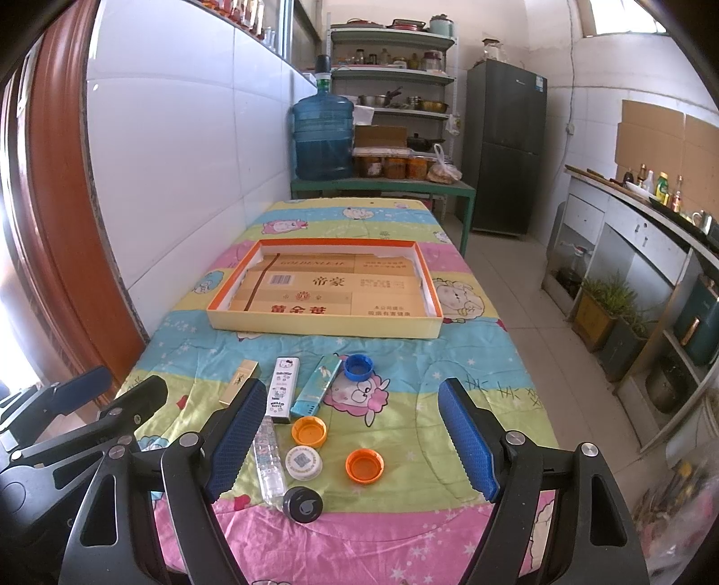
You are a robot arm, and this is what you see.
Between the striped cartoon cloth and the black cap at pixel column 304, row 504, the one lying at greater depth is the striped cartoon cloth.
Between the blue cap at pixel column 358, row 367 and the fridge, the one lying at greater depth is the fridge.
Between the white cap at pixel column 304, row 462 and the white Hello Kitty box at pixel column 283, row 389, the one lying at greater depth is the white Hello Kitty box.
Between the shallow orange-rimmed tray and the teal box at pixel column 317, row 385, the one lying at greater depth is the shallow orange-rimmed tray.
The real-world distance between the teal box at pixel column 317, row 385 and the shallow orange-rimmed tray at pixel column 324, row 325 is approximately eight centimetres.
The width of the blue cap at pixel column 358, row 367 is three centimetres.
